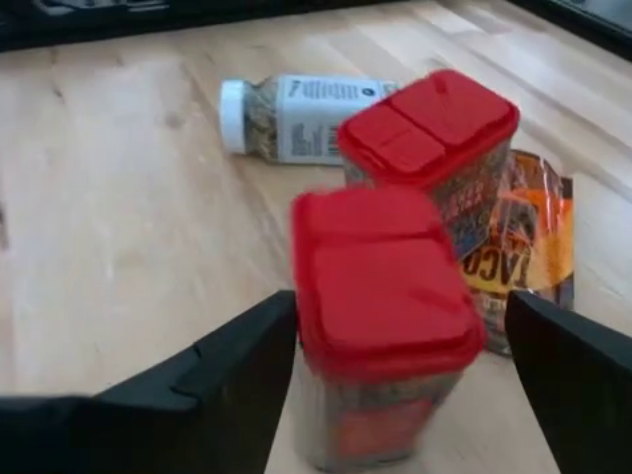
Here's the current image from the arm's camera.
**In the wrist image, what vertical offset does the red lid at column 413, row 138 have from the end effector's pointing axis? Use inches.**
Up 1.3 inches

**Estimate how much forward motion is left before the fingertips come level with the orange-red packet. Use inches.**
About 4.3 inches

**Relative to the hand, does the orange-red packet fall on the left or right?**
Right

**How long is a straight line from the fingertips to the red-lidded paprika tin at column 392, row 334? Use inches.**
About 0.4 inches

